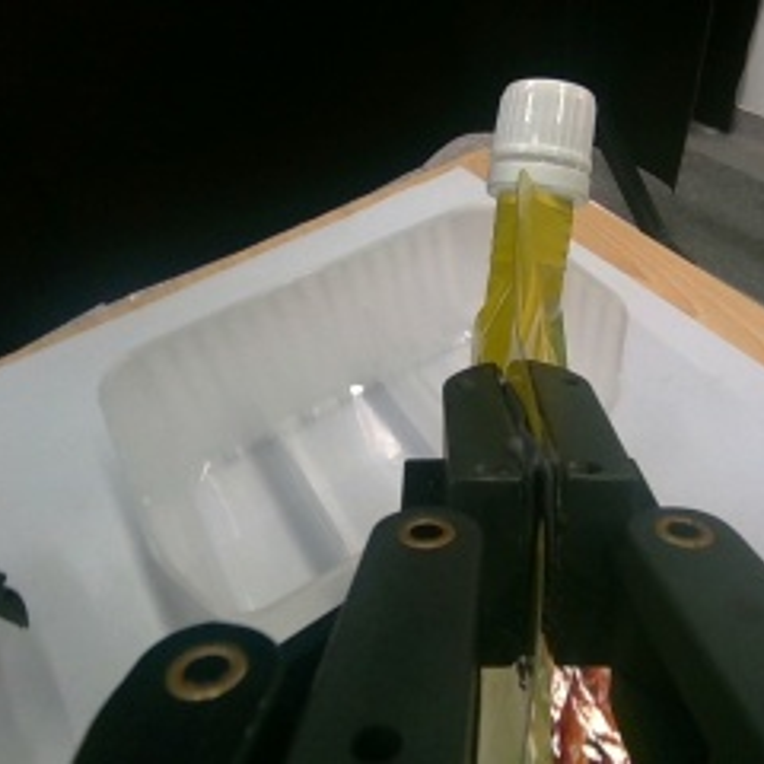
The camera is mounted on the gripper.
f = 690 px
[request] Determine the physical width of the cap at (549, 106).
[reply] 1.9 cm
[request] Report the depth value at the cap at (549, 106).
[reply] 13.5 cm
